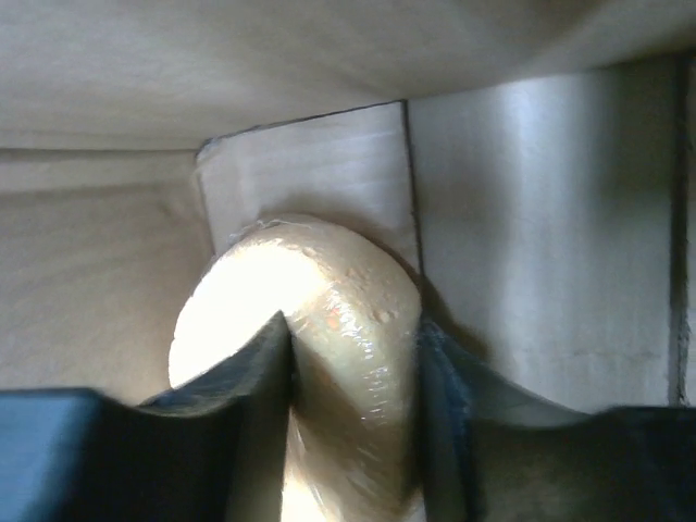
The spot at (434, 110) sits 15.3 centimeters from the camera.
Looking through the camera, the spot at (382, 308) is about 12.8 centimeters away.
As far as I can tell, the spot at (496, 253) is 16.3 centimeters from the camera.
Measured from the camera, the farther of the spot at (315, 260) and the spot at (394, 219) is the spot at (394, 219).
